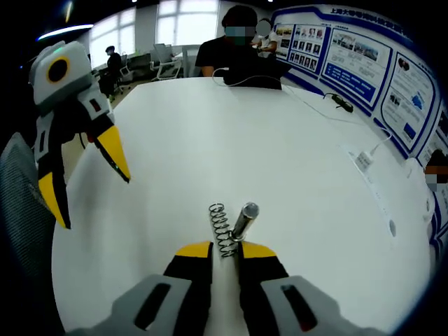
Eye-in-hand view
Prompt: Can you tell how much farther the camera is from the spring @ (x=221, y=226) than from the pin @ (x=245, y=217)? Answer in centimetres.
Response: approx. 4.8 cm

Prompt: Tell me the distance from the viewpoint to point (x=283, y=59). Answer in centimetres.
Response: approx. 262.0 cm

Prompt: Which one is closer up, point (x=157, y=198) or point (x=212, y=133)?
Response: point (x=157, y=198)

